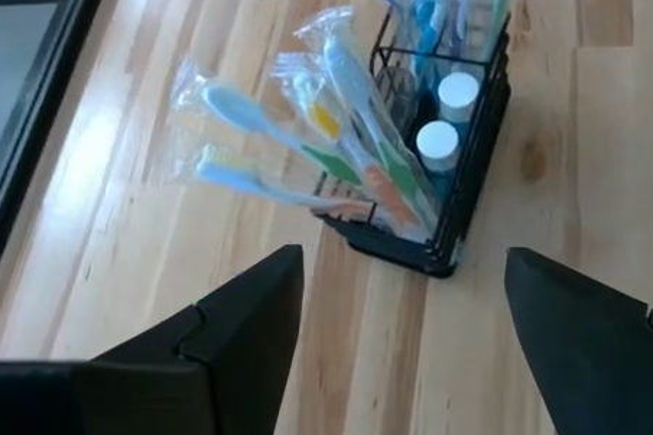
> Are the gripper fingertips closer than 84 millimetres to the slippery toothbrush near 230,103? Reply YES or NO.
NO
> Tell me if the tool tip is pointed at the holder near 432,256 with no more than 40 millimetres of miss. Reply YES or NO.
NO
> what is distance of the holder to the camera
(Unit: millimetres)
279 millimetres
